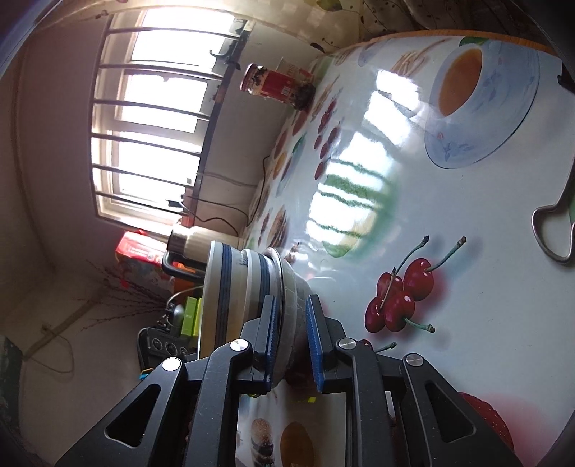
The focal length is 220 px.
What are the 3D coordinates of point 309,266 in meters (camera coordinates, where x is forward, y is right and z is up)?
(0.200, 0.020, -0.020)

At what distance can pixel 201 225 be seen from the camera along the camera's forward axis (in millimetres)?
862

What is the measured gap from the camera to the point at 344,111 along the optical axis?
0.198 m

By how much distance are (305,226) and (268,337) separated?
0.159 meters

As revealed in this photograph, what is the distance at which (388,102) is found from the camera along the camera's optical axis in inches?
5.00

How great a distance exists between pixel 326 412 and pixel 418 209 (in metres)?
0.134

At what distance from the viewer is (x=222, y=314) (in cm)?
12.2

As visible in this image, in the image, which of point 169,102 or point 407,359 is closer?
point 407,359

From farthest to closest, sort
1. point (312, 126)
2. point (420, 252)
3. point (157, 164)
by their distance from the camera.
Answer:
point (157, 164) → point (312, 126) → point (420, 252)

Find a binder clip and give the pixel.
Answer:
[553,230]

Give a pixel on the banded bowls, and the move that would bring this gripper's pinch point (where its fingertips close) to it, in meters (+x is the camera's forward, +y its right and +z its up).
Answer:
[230, 287], offset (-0.004, -0.034, 0.011)

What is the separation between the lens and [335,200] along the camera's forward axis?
18.0 centimetres

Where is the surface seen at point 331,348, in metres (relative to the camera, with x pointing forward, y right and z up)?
(0.076, 0.017, -0.040)

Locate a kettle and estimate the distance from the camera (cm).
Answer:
[191, 244], 62.3 cm

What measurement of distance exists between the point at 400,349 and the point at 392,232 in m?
0.060

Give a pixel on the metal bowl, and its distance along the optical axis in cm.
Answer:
[291,287], 14.0 cm

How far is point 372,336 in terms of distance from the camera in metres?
0.102

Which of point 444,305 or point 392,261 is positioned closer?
point 444,305

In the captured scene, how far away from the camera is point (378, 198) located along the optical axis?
12.6 cm

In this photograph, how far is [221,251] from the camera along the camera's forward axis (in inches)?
5.35

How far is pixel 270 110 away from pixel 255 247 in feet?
1.386
